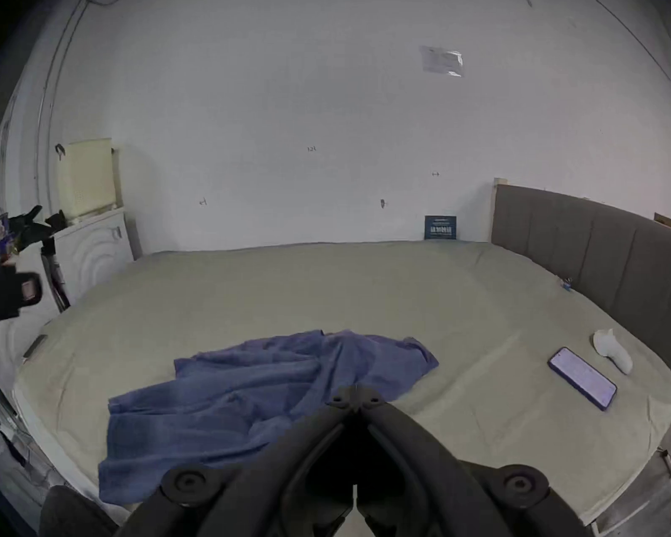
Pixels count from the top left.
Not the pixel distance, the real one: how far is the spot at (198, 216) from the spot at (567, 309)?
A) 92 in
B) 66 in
B
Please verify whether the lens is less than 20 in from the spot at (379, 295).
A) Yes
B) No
B
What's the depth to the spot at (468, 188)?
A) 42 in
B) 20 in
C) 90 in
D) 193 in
A
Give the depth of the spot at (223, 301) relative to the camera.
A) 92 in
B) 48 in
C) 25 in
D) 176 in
C
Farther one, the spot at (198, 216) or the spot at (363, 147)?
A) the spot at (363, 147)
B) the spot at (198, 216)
B
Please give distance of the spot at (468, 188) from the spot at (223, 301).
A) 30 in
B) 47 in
B
